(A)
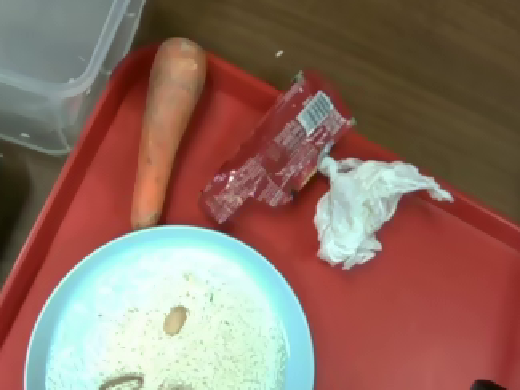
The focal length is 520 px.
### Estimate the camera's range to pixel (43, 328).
30 cm

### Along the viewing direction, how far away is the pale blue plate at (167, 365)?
33 cm

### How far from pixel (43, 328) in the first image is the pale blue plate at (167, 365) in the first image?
8 cm

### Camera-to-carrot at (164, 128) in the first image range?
33 cm

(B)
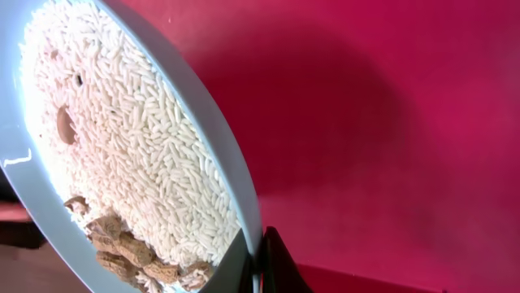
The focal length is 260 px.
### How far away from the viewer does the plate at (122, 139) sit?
13 cm

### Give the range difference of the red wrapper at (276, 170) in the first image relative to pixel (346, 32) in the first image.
-7 cm

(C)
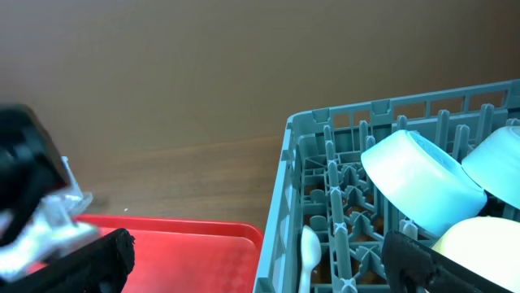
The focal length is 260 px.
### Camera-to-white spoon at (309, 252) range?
27 cm

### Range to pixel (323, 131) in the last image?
42 cm

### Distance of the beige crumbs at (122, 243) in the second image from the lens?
15 cm

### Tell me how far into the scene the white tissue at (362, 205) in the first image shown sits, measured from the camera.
37 cm

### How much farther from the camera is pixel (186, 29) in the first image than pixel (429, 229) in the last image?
16 cm

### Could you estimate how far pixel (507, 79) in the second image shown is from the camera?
14 cm

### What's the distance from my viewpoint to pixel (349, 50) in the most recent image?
53 cm

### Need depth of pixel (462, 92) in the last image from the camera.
39 cm

